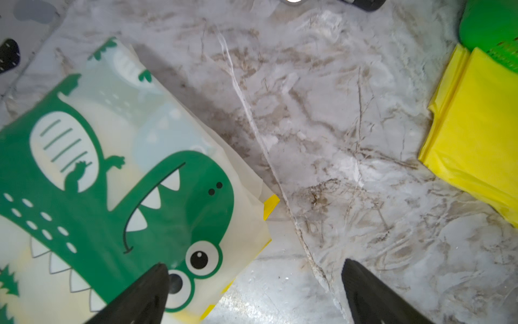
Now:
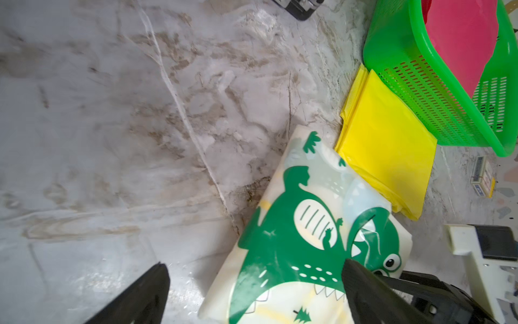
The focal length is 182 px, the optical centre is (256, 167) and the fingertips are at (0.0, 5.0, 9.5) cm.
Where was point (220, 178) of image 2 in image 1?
[283, 177]
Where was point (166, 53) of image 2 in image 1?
[237, 65]
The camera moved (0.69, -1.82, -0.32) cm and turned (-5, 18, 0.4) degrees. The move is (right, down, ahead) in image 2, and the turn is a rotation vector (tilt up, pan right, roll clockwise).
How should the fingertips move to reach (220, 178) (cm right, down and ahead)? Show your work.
Same point in image 1: (283, 177)
Lens distortion: small
With the camera's turn undone = (283, 177) rotated by (5, -18, -0.4) degrees = (225, 161)
Disparity in y = 161 - 178 = -17 px
Pixels from centre = 161 - 167 = -6 px
Depth = (focal length × move down - pixels from centre × move ahead) / disparity = (182 × (-1.82) - (-6) × (-0.32)) / (-17) = (-331.24 - 1.92) / (-17) = -333.16 / (-17) = 19.6 cm
Right of the camera = (x - centre x) × depth / focal length = (220 - 256) × 19.6 / 182 = -3.9 cm
Down from the camera = (y - centre y) × depth / focal length = (178 - 167) × 19.6 / 182 = 1.2 cm
Offset = (right, down, depth) - fingertips = (-3.9, 1.2, 19.6) - (0.0, 5.0, 9.5) = (-3.9, -3.8, 10.1) cm
If I closed now, would that point be between the fingertips? no
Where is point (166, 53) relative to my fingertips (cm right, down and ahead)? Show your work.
Same point in image 1: (237, 65)
Lens distortion: small
With the camera's turn undone = (237, 65) rotated by (5, -18, -0.4) degrees = (171, 32)
Disparity in y = 32 - 53 = -21 px
Pixels from centre = 32 - 167 = -135 px
Depth = (focal length × move down - pixels from centre × move ahead) / disparity = (182 × (-1.82) - (-135) × (-0.32)) / (-21) = (-331.24 - 43.2) / (-21) = -374.44 / (-21) = 17.8 cm
Right of the camera ≈ -8.8 cm
Down from the camera ≈ -10.4 cm
Offset = (right, down, depth) - fingertips = (-8.8, -10.4, 17.8) - (0.0, 5.0, 9.5) = (-8.8, -15.4, 8.3) cm
If I closed now, would that point be between the fingertips? no
